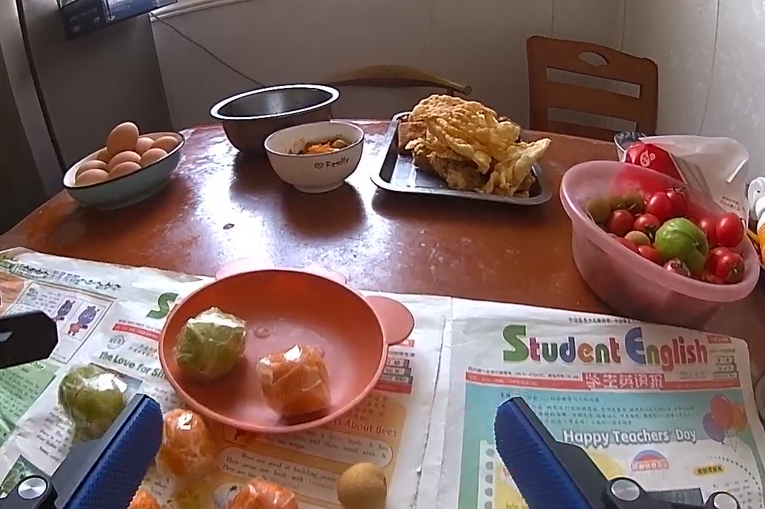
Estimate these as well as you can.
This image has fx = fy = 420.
Stitching this image onto the right end of a panorama, would the egg bowl @ (142, 183) sit nearer the stitch line than the far edge?
=> yes
Which half of the photo should I crop off to remove the part of the egg bowl @ (142, 183), right or left?
=> left
Looking at this photo directly, which side of the picture is the green fruit @ (680, 239) on, right or left?
=> right
